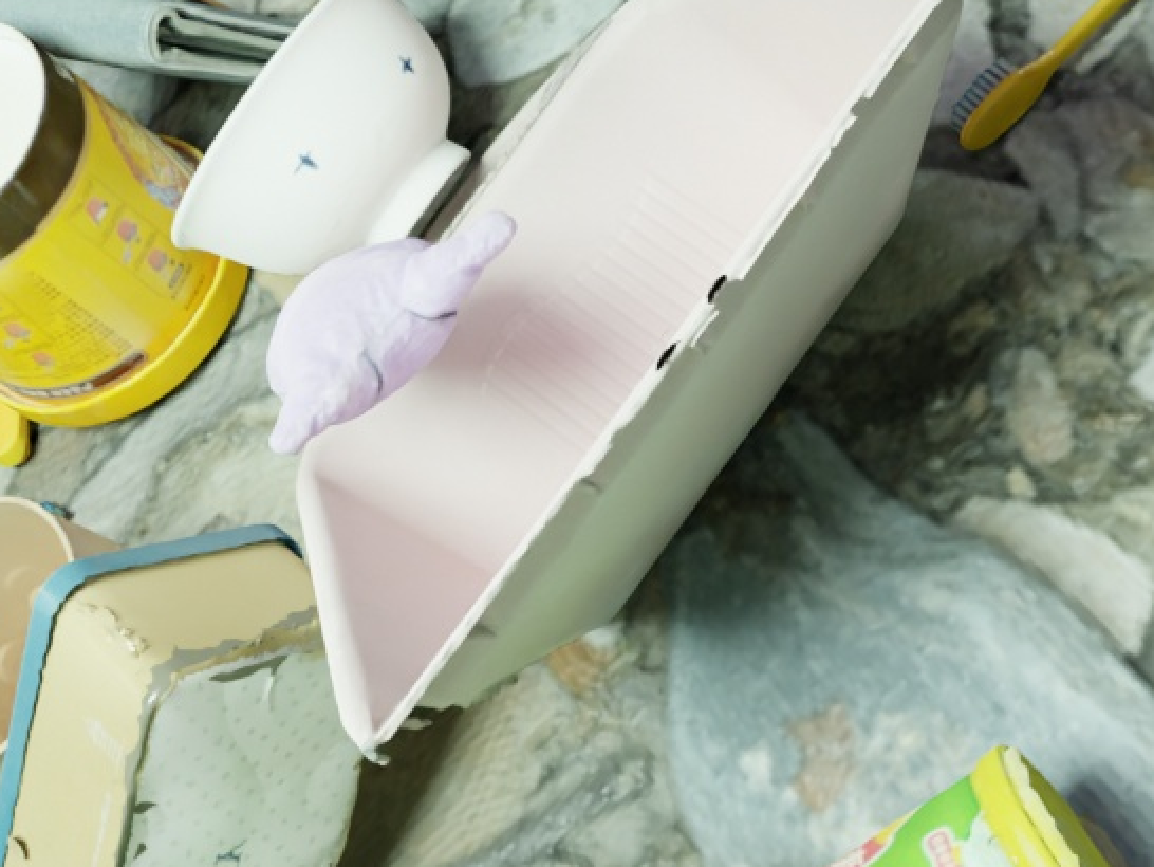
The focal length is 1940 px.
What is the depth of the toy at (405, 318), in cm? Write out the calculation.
Edges: (270, 388), (515, 223)
True size ≈ 8.1 cm
Apparent size = sqrt((515 - 270)^2 + (388 - 223)^2) = 295 px
Distance from the camera = focal length * true size / apparent size = 1940 * 8.1 / 295 = 53.3 cm
